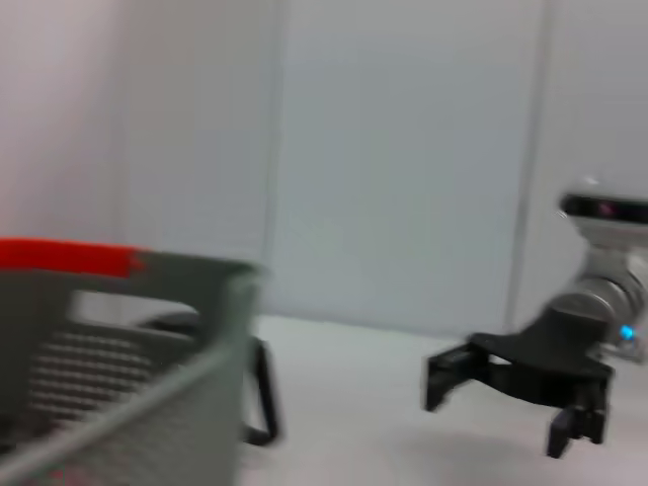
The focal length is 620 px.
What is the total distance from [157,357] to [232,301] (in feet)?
0.480

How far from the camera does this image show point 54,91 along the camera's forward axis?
0.552 meters

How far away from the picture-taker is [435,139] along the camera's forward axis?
894 millimetres

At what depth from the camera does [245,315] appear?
362 mm

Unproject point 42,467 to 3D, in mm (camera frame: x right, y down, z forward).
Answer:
(-96, 77, 218)

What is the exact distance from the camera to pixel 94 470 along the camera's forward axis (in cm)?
25.2

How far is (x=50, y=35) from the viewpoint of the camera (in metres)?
0.540

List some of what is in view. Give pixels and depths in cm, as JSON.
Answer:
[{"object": "storage bin", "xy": [131, 345], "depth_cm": 46.9}]

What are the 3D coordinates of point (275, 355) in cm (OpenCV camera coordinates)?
(-5.6, 14.4, 81.7)

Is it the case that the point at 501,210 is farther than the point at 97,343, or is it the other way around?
the point at 501,210

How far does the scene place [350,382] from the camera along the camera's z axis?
73.1 centimetres

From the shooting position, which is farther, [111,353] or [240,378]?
[111,353]

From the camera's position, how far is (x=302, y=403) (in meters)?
0.663

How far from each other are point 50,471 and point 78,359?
0.267 m

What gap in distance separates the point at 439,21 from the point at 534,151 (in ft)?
0.739

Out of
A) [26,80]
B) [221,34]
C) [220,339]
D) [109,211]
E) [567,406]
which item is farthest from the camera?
[221,34]

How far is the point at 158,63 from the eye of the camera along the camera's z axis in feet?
2.245

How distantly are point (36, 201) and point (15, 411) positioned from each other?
0.590ft
